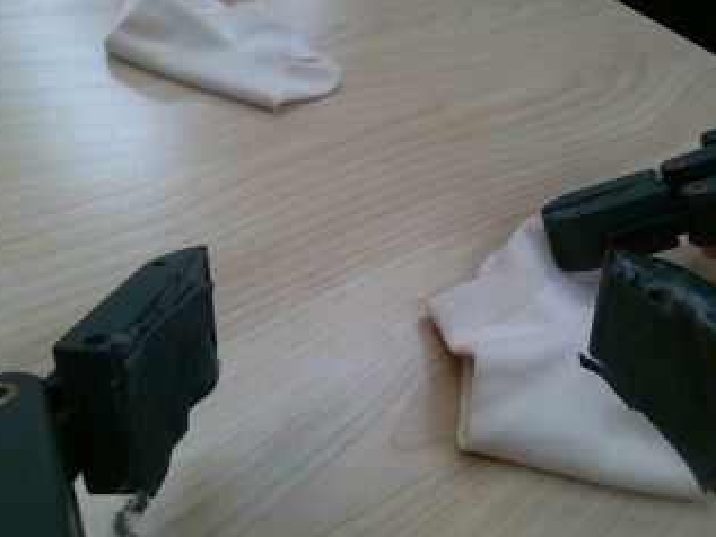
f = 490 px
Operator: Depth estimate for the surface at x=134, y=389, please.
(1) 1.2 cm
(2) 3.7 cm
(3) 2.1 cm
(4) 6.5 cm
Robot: 4
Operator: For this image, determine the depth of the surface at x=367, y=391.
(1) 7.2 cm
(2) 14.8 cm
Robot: 2
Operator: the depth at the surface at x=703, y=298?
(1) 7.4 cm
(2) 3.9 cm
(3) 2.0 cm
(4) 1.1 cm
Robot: 1
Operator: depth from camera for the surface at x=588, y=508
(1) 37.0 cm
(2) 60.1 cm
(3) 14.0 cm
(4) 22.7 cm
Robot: 3
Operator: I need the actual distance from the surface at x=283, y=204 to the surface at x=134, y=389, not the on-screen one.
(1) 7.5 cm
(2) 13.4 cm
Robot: 2
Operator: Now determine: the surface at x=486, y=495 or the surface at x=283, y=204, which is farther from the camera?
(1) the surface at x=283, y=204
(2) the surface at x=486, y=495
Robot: 1
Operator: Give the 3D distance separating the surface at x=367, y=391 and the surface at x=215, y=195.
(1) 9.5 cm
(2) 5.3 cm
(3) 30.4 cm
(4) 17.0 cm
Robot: 1
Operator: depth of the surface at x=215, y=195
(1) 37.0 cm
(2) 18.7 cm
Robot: 2
